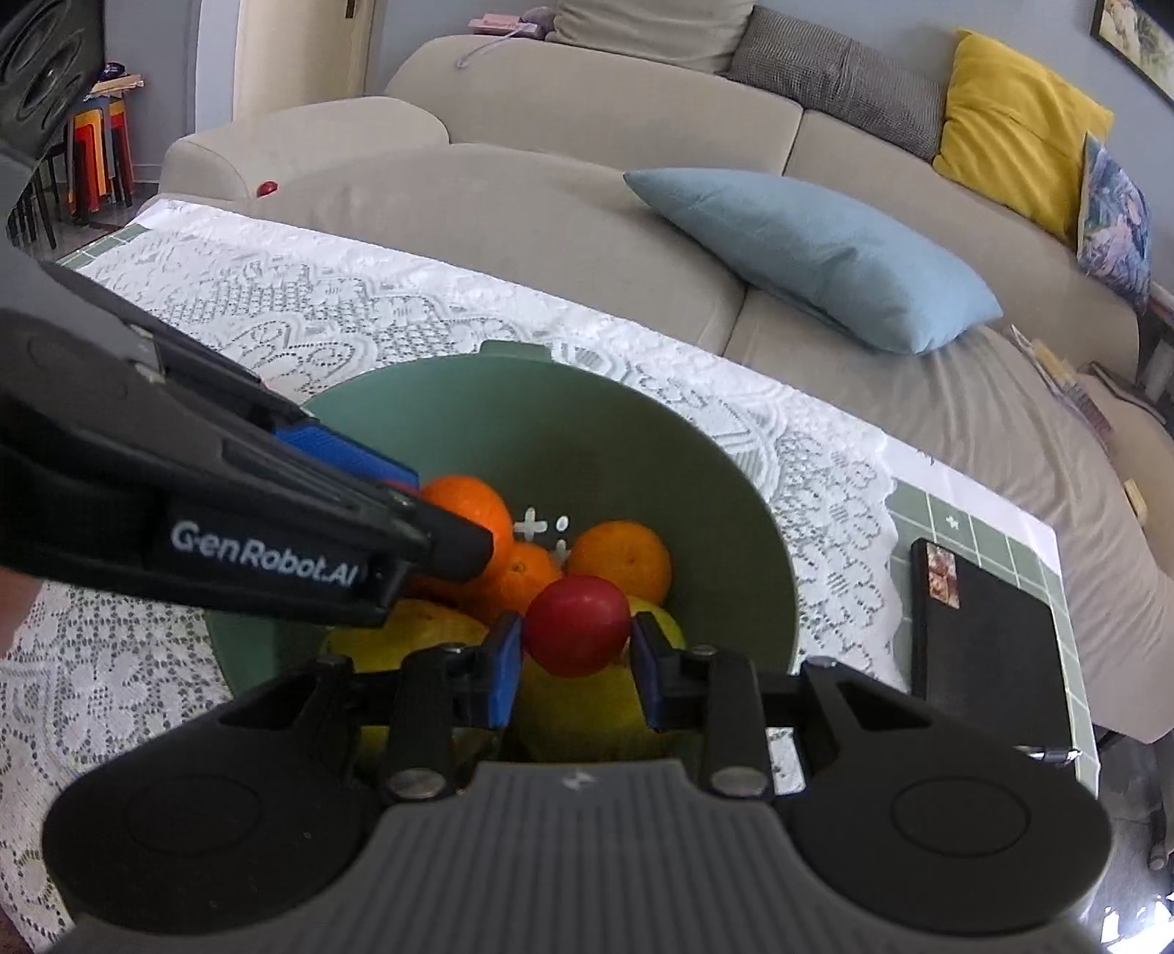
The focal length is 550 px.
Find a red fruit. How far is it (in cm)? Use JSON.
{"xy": [577, 627], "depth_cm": 13.4}
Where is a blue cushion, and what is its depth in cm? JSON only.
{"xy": [813, 246], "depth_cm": 52.3}
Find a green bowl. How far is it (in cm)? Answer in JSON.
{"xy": [572, 445], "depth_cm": 25.5}
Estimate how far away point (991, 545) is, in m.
0.356
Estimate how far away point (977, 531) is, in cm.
36.4
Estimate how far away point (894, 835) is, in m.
0.044
